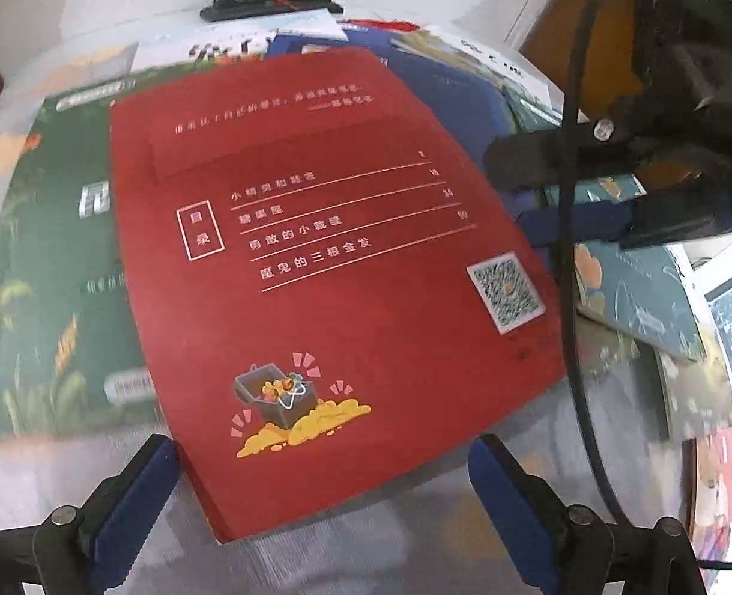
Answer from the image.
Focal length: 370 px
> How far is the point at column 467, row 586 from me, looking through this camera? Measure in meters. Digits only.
0.107
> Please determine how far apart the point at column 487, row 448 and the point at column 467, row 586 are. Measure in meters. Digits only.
0.071
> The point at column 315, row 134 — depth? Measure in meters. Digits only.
0.164
